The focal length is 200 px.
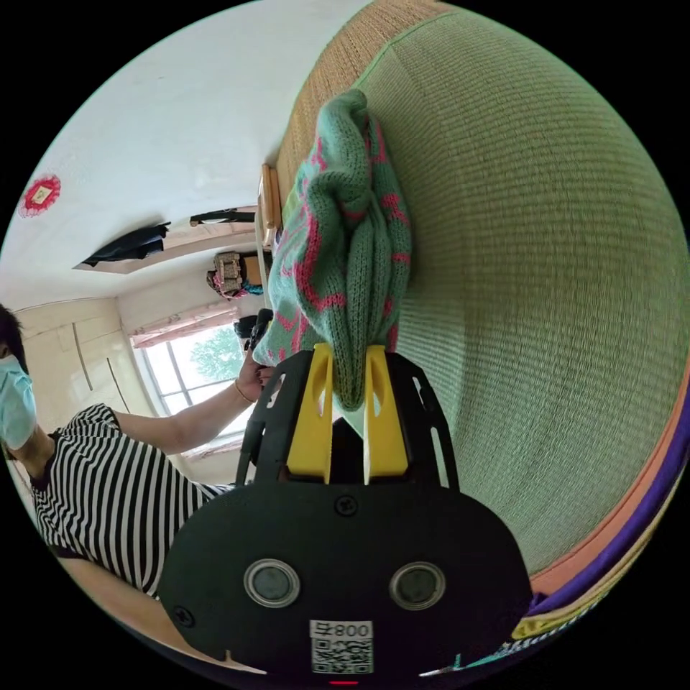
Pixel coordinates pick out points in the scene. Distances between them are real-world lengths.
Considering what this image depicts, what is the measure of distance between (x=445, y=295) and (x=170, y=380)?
15.332ft

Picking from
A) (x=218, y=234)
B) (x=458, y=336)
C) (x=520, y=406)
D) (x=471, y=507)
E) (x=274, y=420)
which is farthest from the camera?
(x=218, y=234)

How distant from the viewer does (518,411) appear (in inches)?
4.69

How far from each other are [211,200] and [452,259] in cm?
135.6

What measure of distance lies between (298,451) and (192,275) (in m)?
3.714

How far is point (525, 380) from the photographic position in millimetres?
112

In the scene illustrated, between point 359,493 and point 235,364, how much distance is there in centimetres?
410.3

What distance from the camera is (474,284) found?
13.4 cm

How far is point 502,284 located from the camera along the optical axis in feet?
0.372

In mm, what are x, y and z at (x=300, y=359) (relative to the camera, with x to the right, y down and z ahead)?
(-24, 4, 101)

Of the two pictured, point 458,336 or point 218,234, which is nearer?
point 458,336

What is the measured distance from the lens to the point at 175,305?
254.2cm

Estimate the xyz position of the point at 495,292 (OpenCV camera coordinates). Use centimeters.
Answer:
(10.7, -4.3, 12.0)

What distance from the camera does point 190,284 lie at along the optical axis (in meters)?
2.560

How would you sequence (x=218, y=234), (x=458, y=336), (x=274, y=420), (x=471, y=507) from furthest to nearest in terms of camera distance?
1. (x=218, y=234)
2. (x=458, y=336)
3. (x=274, y=420)
4. (x=471, y=507)

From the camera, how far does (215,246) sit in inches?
68.66

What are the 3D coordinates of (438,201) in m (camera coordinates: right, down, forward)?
(0.077, -0.128, 0.134)

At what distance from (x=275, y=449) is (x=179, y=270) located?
376.5 centimetres

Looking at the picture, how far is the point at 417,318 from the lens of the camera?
0.666ft

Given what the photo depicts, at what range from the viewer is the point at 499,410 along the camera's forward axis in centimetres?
13.5

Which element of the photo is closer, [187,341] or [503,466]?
[503,466]

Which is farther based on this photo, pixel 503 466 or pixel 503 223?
pixel 503 466

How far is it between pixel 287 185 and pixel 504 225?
0.746 metres
